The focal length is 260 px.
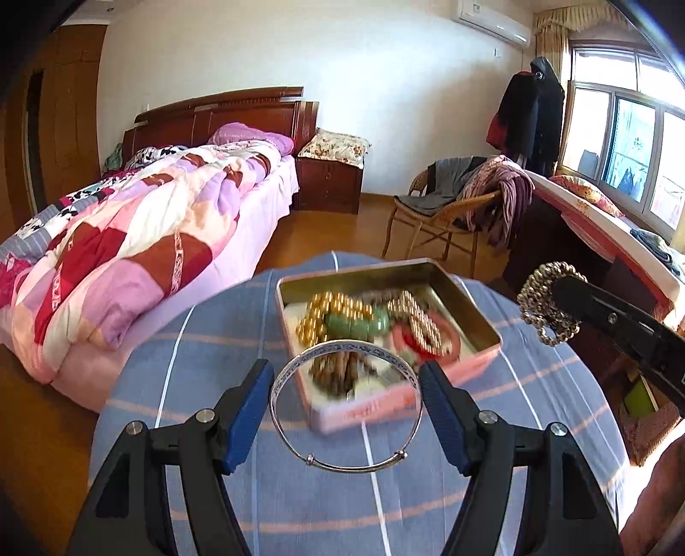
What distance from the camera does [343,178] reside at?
6.331ft

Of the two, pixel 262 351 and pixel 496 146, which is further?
pixel 496 146

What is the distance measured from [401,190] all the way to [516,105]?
1387 millimetres

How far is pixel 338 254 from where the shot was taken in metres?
0.398

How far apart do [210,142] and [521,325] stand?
2.188 meters

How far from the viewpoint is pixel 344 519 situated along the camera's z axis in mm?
139

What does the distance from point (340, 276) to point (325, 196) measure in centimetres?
190.7

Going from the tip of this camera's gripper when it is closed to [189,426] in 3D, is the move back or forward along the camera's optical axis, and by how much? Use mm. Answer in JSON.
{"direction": "back", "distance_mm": 66}

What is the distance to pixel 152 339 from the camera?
8.97 inches

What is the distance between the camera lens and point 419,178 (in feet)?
4.485

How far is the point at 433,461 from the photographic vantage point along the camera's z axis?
17.8 cm

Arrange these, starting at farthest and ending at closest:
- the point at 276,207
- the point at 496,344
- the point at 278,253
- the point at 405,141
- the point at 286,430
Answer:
the point at 405,141, the point at 278,253, the point at 276,207, the point at 496,344, the point at 286,430

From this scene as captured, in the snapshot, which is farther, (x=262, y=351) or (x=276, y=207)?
(x=276, y=207)

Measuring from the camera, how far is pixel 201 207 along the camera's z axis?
0.651 meters

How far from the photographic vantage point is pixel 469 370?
0.733ft

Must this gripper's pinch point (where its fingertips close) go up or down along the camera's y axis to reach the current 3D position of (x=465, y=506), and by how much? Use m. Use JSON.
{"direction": "down", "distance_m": 0.016}

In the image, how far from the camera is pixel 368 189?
7.684ft

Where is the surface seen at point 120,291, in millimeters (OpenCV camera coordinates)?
(-428, -7, 367)

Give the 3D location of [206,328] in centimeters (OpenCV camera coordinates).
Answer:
(-14.9, 3.6, 25.5)

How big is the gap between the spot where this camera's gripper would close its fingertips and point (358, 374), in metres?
0.107

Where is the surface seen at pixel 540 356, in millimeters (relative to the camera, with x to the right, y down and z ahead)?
(250, 79, 263)

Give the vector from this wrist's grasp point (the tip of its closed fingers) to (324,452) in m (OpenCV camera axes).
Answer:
(-0.016, 0.090, 0.052)

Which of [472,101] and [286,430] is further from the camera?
[472,101]

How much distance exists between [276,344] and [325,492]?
0.155 meters

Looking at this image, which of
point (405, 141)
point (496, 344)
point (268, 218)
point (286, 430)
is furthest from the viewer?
point (405, 141)

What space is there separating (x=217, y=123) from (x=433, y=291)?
2348 mm

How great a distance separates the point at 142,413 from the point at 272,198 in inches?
52.33
